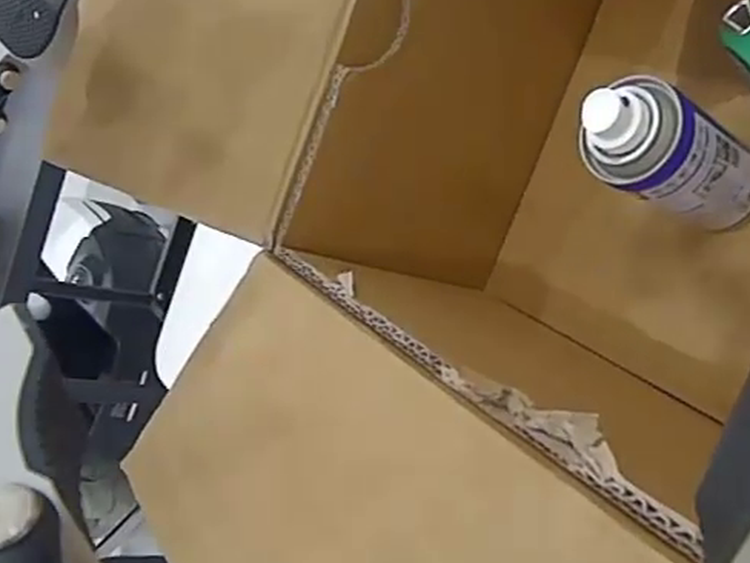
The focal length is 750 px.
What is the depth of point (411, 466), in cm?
24.4
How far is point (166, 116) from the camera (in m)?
0.33
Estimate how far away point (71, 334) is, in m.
1.37
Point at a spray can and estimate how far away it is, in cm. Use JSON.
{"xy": [652, 142], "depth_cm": 27.6}
